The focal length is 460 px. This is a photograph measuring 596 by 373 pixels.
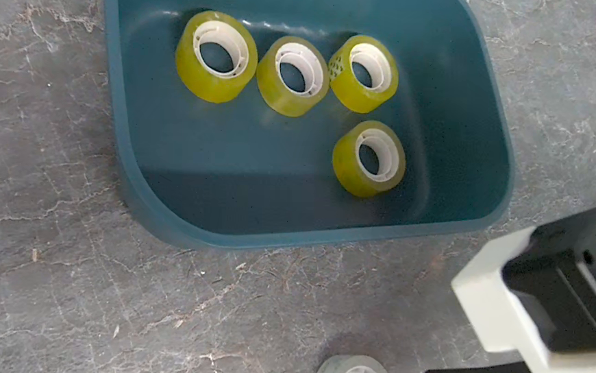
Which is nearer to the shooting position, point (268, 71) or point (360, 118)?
point (268, 71)

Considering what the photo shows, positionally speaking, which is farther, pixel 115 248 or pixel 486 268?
pixel 115 248

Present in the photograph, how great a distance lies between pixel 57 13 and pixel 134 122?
0.073 metres

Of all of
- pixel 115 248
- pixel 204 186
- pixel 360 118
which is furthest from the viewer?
pixel 360 118

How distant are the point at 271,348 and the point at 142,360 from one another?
0.248ft

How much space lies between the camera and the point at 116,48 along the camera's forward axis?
7.60 inches

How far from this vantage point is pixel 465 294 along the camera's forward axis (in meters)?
0.165

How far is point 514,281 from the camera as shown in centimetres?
15.1

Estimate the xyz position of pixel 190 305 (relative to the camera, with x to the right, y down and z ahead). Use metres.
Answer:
(-0.061, 0.062, 0.245)

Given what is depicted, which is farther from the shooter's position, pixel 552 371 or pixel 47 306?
pixel 47 306

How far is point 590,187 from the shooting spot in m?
0.478

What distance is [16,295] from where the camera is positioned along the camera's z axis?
7.93 inches

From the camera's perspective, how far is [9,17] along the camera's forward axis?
0.772ft

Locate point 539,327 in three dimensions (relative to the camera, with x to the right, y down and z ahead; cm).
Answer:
(7.3, 4.1, 15.3)

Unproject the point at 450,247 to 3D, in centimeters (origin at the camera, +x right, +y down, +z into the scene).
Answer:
(11.0, 4.4, 36.2)

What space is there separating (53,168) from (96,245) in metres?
0.044

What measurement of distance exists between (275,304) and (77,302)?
112mm

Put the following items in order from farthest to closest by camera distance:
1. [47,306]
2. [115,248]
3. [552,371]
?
[115,248] > [47,306] > [552,371]

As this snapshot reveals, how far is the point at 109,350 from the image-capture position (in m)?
0.217

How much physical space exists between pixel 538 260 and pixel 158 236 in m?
0.167

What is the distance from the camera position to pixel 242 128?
291 millimetres

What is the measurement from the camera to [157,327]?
0.232 metres

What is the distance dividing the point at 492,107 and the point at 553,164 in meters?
0.166
